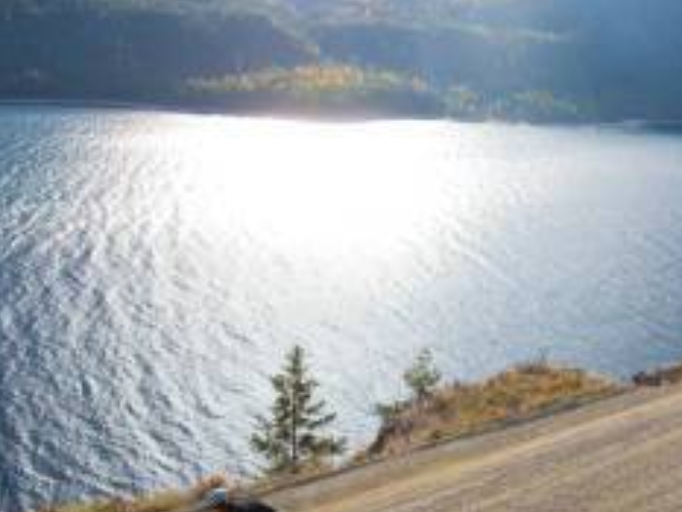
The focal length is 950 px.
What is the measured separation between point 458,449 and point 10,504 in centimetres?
3577

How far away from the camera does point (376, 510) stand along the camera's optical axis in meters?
24.4

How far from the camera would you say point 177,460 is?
62.8 metres

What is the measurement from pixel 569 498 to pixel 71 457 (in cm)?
4436

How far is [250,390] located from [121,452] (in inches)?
463

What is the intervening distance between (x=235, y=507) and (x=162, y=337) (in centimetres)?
6630

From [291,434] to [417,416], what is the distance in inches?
766

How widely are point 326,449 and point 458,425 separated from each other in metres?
24.8

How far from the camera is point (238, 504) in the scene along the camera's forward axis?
59.0 ft

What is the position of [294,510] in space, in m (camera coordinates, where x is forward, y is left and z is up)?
(24.99, 1.01, -6.37)

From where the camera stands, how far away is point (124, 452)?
209ft

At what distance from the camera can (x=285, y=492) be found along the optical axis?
26348 mm

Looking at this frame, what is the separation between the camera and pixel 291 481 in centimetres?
2712

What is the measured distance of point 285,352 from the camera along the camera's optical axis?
81.0m

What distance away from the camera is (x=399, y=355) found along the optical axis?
261ft

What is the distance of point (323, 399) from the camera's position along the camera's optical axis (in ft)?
233

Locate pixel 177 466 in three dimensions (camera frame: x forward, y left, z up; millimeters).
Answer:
(62071, 9380, -12750)

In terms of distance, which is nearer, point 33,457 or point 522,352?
point 33,457

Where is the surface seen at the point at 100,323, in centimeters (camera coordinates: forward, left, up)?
(8572, 1900, -549)
